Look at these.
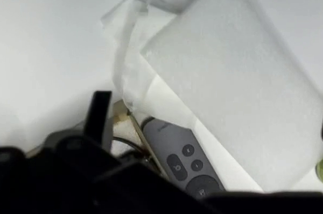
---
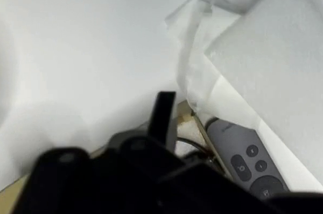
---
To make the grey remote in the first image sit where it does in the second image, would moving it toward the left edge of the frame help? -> No
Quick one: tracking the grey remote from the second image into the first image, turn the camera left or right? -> Left
